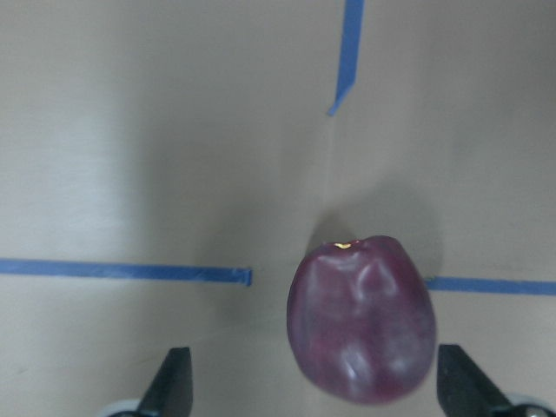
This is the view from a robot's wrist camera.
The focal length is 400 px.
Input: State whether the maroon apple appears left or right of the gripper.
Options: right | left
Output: right
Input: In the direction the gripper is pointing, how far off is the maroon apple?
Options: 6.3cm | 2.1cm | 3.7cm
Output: 3.7cm
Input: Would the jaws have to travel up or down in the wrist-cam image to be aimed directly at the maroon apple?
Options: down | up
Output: down
